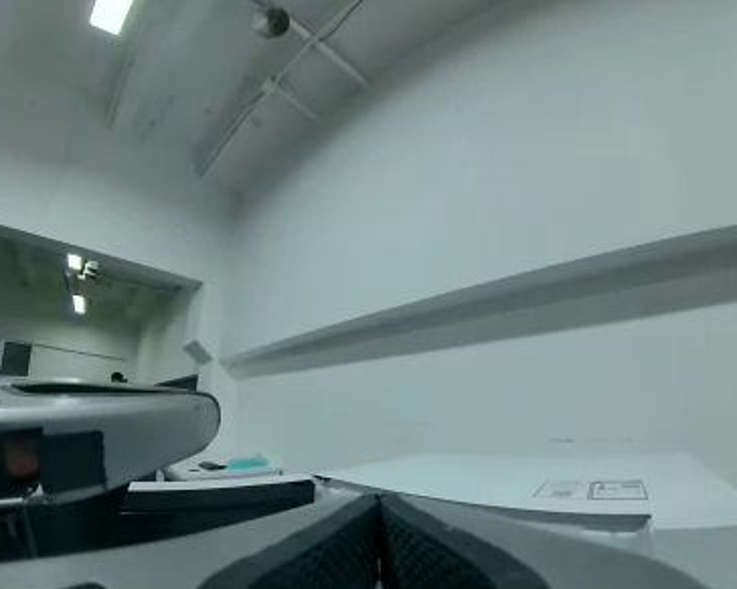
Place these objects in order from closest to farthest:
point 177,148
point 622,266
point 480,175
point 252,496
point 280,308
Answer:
point 252,496, point 622,266, point 480,175, point 280,308, point 177,148

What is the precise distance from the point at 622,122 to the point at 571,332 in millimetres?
689

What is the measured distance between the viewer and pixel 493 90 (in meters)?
1.131

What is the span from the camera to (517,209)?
0.920 meters

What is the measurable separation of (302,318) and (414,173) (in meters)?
0.866

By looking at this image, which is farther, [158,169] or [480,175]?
[158,169]

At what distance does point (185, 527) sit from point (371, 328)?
3.902 feet

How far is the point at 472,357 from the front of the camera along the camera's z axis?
102.2 cm

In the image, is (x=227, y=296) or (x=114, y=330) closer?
(x=227, y=296)

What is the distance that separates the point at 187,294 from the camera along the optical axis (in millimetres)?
2658

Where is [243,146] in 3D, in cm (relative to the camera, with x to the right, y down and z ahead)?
(-99.8, -121.9, 235.6)

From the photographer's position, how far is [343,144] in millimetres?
1771

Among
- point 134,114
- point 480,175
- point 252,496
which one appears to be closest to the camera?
point 252,496

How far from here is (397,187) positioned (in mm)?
1332

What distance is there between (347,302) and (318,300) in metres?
0.213

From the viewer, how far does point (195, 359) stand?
2.365m

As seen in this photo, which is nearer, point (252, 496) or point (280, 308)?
point (252, 496)

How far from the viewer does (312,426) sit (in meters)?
1.478

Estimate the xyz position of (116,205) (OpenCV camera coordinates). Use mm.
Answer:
(-1898, -746, 1982)

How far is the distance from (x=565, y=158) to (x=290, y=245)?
1.469 metres

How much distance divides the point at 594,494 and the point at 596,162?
96.6 centimetres

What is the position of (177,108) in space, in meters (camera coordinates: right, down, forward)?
(-1.504, -1.533, 2.119)

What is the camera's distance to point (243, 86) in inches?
79.12
